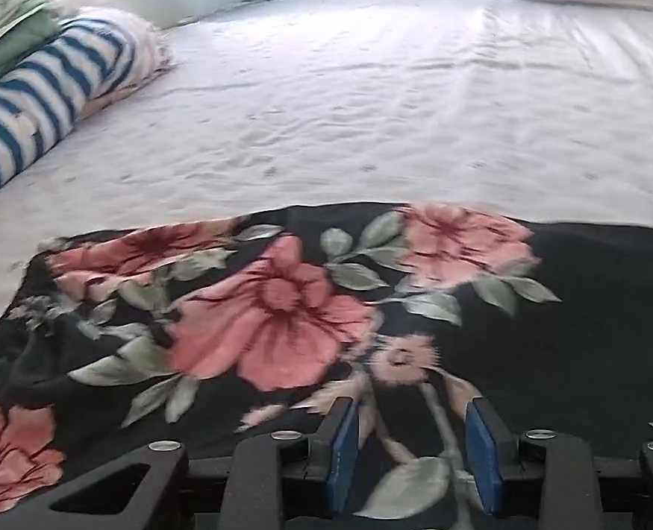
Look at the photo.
How far from the camera would you say point column 297, row 65 is (centimeters)?
=> approx. 76.5 cm
How far from the camera would you say point column 534, row 271 is (centimeters)?
=> approx. 24.9 cm
How far from the camera would you say point column 472, row 493 is (centimeters)?
=> approx. 18.2 cm
How far from the camera would you say point column 344, row 218 is (centimeters)?
=> approx. 32.1 cm
How far from the camera would you say point column 530, row 78 is (centimeters)?
=> approx. 57.0 cm
How far from the camera would you say point column 504, row 348 is (centimeters)?
=> approx. 22.7 cm
Point column 236, row 142 is how far from the camera (centimeters)?
=> approx. 52.4 cm
